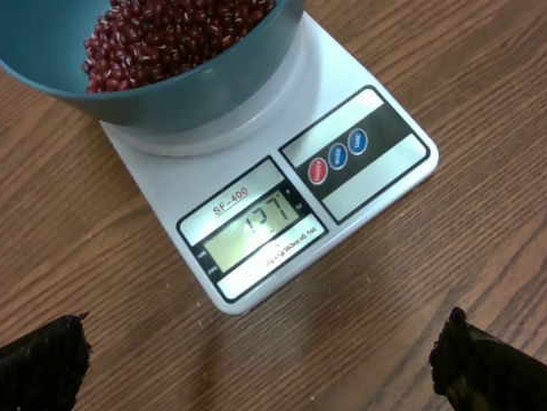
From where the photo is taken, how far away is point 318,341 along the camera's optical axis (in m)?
0.199

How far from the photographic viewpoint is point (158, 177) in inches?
8.62

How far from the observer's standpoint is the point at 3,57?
15.8 cm

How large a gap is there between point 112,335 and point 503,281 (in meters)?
0.221

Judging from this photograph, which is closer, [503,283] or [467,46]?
[503,283]

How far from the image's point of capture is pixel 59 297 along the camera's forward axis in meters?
0.227

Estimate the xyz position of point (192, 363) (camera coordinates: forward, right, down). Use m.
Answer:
(0.204, -0.045, 0.088)

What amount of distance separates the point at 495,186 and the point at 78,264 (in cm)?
25.7

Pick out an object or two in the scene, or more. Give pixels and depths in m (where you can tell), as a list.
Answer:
- white scale (375, 160): 0.209 m
- blue bowl (38, 69)

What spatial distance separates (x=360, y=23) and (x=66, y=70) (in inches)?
7.61

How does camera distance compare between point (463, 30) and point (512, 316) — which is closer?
point (512, 316)

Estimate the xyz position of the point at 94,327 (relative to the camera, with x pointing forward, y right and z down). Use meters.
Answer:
(0.218, -0.107, 0.073)

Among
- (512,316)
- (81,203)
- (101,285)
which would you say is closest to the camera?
(512,316)

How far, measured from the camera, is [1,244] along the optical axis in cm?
24.4

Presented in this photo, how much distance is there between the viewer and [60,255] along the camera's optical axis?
236 millimetres

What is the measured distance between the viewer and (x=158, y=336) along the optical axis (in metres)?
0.211

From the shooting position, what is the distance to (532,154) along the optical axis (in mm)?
215

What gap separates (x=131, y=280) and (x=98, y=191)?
0.067m
